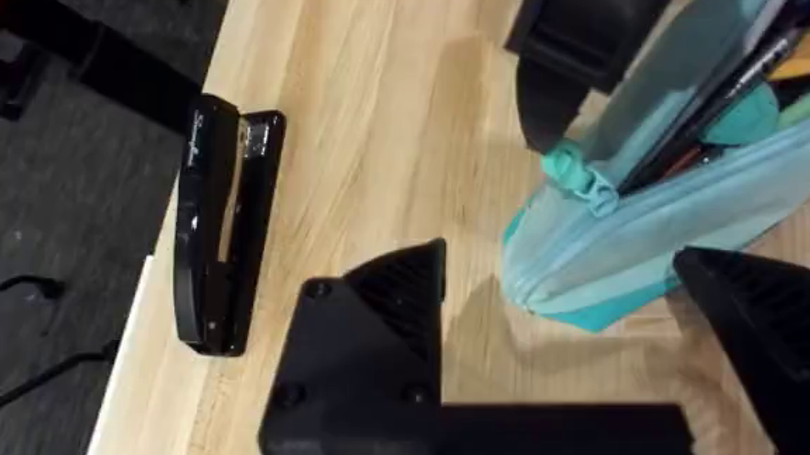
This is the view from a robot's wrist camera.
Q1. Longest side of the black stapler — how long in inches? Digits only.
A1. 6.6

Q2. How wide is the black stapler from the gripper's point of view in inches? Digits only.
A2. 2.4

